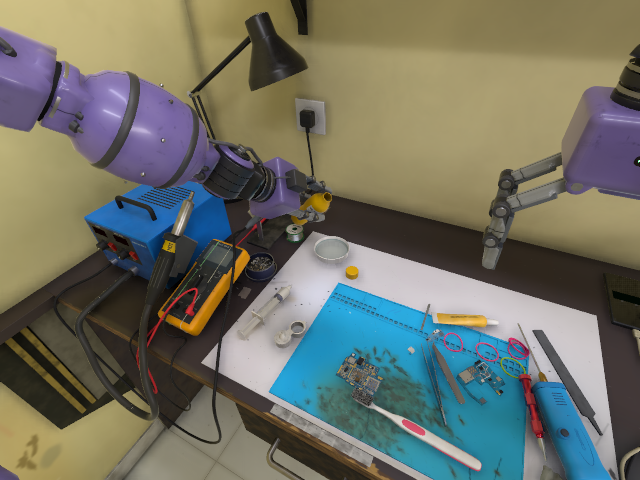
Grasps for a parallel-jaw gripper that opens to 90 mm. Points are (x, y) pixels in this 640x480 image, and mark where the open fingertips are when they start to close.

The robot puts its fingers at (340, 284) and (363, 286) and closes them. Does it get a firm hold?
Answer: No

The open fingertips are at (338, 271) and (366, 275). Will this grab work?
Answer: Yes

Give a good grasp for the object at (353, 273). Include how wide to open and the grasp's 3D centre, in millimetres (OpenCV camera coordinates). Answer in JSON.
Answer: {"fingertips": [[341, 273], [363, 274]], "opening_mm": 48, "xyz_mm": [69, 73, 718]}

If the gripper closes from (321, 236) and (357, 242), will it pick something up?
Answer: No

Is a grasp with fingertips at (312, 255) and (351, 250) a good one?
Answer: Yes

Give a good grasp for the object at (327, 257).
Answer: [[312, 252], [351, 252]]

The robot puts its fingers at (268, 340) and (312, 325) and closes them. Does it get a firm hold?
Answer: Yes

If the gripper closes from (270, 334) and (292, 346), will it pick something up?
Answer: Yes

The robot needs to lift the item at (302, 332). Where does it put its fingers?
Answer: [[279, 350], [298, 318]]

